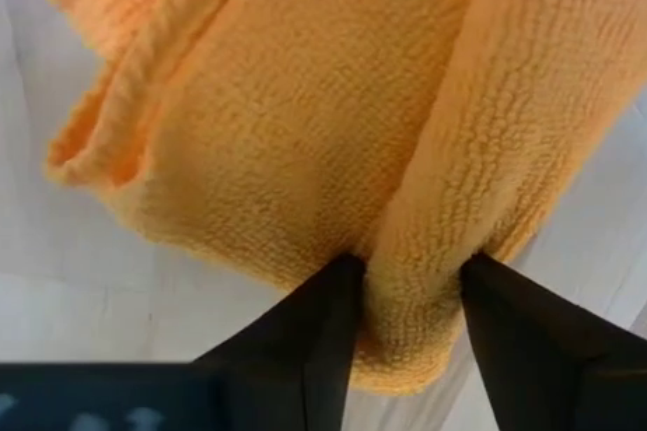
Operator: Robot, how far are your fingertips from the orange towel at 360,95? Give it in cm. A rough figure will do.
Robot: 5
